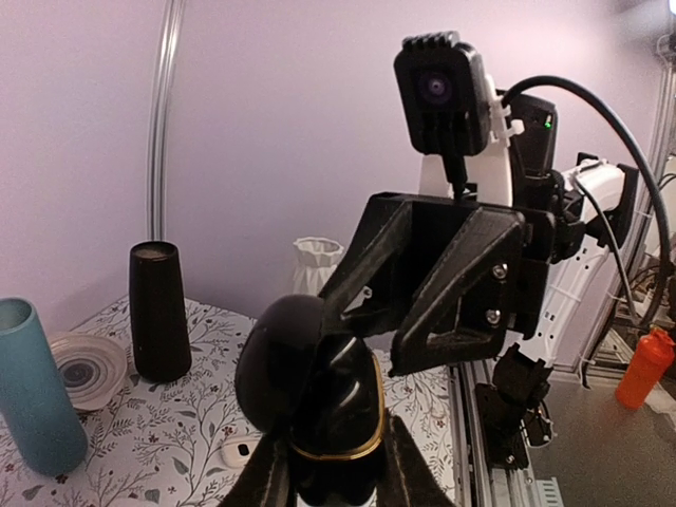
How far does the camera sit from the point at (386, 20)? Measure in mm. 562 mm
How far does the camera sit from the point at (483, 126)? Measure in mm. 142 mm
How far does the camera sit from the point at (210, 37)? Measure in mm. 634 mm
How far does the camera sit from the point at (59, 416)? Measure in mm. 290 mm
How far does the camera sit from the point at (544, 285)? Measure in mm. 158 mm
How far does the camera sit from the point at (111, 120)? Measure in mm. 569 mm
